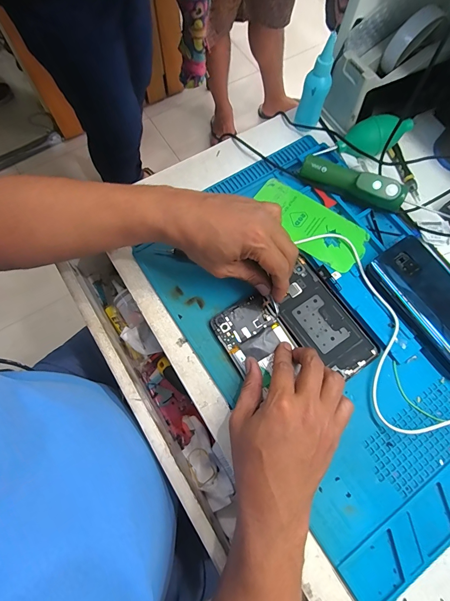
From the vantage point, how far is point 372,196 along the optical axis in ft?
1.359

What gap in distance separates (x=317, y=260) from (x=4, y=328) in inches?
45.61

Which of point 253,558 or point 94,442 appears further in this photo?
point 94,442

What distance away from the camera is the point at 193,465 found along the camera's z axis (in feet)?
1.344

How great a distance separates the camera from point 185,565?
45.0 cm

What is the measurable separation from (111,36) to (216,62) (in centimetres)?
63.4

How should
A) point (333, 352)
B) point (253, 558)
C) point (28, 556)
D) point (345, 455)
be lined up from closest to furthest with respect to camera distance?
point (28, 556)
point (253, 558)
point (345, 455)
point (333, 352)

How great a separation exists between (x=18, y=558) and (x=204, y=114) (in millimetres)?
1751

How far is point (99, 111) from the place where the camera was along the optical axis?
73.7cm

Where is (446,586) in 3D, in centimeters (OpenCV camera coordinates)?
(21.3, 27.4, 30.8)

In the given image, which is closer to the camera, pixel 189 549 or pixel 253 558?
pixel 253 558

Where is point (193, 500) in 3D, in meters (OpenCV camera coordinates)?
(-0.033, 0.214, 0.344)

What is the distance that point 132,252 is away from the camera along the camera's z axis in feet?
1.352

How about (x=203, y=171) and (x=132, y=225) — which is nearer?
(x=132, y=225)

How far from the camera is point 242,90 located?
1.545 m

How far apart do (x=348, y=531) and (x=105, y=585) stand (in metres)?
0.228

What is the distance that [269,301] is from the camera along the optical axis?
0.377m

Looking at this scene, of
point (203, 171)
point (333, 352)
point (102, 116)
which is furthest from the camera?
point (102, 116)

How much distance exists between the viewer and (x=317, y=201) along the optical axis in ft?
1.446

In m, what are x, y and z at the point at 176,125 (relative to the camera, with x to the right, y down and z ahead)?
(-0.234, -0.838, 1.539)

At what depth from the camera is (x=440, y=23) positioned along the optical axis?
41.6cm

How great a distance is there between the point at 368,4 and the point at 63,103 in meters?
1.269

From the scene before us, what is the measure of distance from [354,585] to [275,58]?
146.6 centimetres
